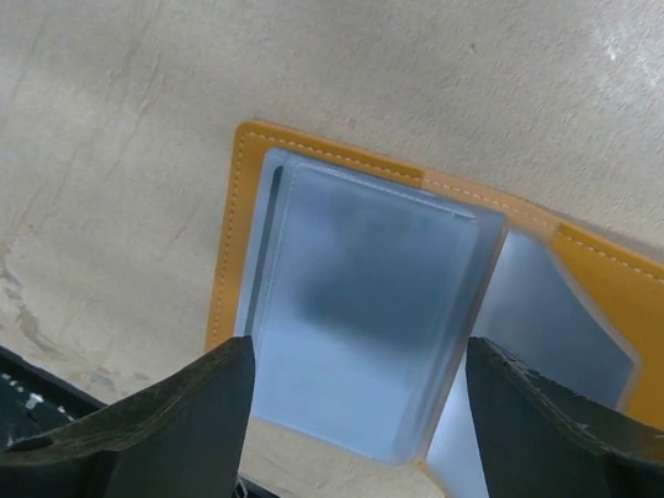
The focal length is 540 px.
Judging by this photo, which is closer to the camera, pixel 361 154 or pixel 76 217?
pixel 361 154

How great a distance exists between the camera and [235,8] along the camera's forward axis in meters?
0.16

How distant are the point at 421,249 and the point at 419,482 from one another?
0.10 meters

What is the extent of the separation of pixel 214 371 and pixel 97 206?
0.12 meters

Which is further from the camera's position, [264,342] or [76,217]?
[76,217]

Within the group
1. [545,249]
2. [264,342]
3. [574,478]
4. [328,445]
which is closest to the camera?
[574,478]

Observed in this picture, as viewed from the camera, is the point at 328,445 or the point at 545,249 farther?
the point at 328,445

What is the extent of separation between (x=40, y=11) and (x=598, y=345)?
200 millimetres

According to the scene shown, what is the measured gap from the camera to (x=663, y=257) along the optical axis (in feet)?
0.47

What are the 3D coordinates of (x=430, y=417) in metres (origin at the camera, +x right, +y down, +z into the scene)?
(0.032, 0.055, 0.172)

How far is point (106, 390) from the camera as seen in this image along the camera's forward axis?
0.761 feet

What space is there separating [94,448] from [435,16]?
128 millimetres

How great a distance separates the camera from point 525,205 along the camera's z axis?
15.0 centimetres

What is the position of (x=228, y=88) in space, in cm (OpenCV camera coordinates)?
(-3.2, -5.0, 16.9)

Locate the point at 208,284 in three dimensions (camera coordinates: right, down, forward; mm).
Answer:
(-44, 13, 196)

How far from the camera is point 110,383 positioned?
0.23 m

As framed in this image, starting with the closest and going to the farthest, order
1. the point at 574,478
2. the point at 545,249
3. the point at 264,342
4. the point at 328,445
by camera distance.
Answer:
the point at 574,478, the point at 545,249, the point at 264,342, the point at 328,445

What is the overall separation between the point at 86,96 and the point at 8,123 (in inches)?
1.50

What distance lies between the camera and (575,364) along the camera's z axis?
13.7 cm

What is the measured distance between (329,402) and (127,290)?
90 millimetres

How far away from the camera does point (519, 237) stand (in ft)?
0.49

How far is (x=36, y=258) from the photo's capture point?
0.22m

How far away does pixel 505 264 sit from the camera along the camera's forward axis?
152mm
